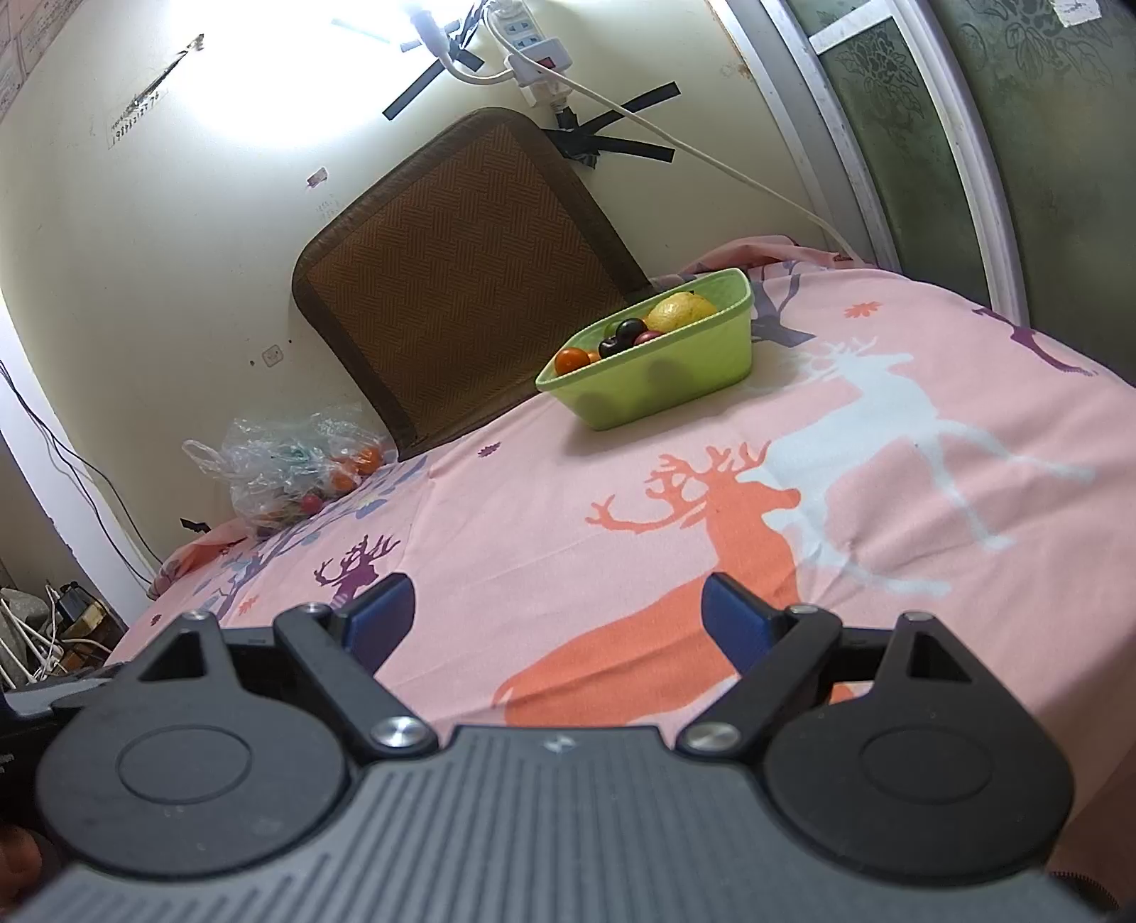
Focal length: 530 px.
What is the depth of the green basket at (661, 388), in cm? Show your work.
Actual size ≈ 14.9 cm
Edge pixels: (555, 397), (750, 316)
Size in pixels = sqrt((750 - 555)^2 + (397 - 316)^2) = 211 px
Distance = focal length * actual size / size in pixels = 530 * 14.9 / 211 = 37.4 cm
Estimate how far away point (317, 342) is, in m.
0.668
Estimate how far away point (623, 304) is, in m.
0.616
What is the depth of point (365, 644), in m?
0.109
